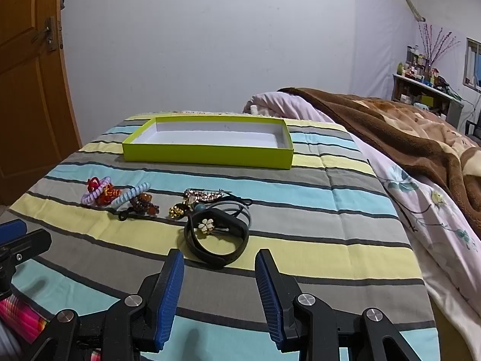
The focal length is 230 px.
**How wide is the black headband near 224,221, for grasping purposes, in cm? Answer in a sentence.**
To fit around the black headband near 224,221, the fingers should spread 6.4 cm.

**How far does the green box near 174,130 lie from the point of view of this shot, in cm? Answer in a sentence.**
The green box near 174,130 is at a depth of 49.2 cm.

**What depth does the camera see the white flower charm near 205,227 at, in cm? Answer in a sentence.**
The distance from the camera to the white flower charm near 205,227 is 23.4 cm.

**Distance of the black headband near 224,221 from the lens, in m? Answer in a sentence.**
The black headband near 224,221 has a depth from the camera of 0.233 m.

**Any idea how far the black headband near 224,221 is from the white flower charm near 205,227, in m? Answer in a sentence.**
The black headband near 224,221 and the white flower charm near 205,227 sit about 0.020 m from each other.

